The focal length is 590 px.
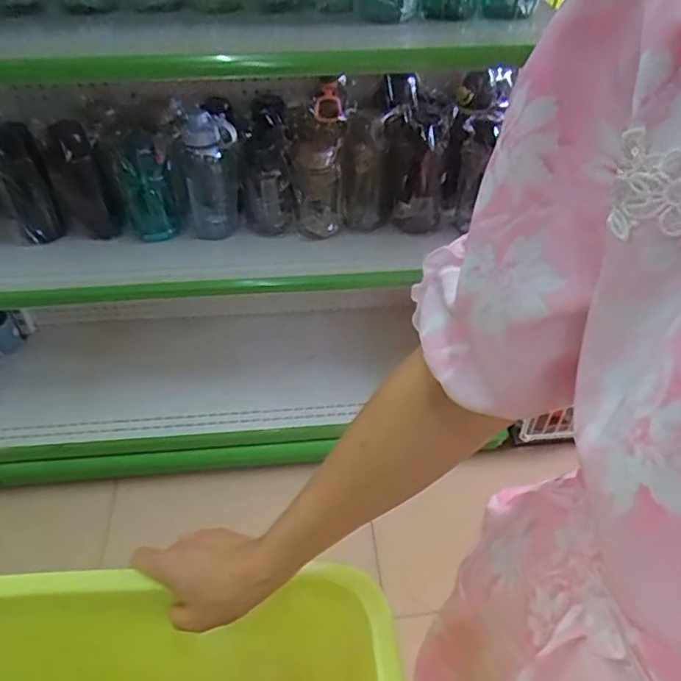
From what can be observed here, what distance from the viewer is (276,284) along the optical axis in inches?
45.75

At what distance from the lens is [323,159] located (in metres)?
1.089

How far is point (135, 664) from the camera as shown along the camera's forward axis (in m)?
0.678

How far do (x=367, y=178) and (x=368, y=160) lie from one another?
36 mm

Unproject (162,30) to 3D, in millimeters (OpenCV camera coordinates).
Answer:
(-341, -593, 1121)

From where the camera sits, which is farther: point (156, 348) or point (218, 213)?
point (156, 348)

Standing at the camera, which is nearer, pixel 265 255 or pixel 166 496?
pixel 265 255

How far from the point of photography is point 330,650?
62.1 centimetres

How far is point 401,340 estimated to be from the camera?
5.157ft

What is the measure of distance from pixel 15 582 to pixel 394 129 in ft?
3.015

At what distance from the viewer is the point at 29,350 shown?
1.613 meters

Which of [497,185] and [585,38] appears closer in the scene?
[585,38]

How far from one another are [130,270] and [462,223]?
0.689 meters

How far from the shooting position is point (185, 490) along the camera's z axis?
1.355m

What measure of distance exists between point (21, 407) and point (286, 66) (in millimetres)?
1087

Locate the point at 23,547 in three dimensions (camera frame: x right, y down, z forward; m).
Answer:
(-0.704, 0.460, 1.302)

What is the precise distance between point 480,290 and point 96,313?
5.166ft

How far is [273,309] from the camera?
64.97 inches

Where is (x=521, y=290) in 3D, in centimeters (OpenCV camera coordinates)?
(7.9, -2.2, 25.5)

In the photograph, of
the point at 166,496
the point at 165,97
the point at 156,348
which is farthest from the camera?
the point at 156,348

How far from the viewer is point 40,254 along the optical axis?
49.48 inches

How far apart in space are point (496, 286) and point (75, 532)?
132.6cm

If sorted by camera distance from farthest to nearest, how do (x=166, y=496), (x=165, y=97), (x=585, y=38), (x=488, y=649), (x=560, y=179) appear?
(x=166, y=496) → (x=165, y=97) → (x=488, y=649) → (x=560, y=179) → (x=585, y=38)
